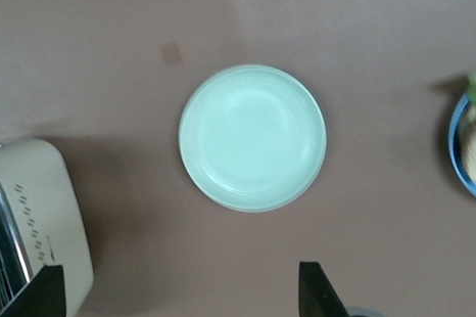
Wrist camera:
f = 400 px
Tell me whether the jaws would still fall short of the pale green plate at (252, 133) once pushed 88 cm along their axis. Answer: no
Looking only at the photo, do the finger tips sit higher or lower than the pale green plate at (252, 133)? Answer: lower
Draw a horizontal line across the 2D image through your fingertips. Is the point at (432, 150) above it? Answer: yes
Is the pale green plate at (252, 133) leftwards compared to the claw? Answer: no
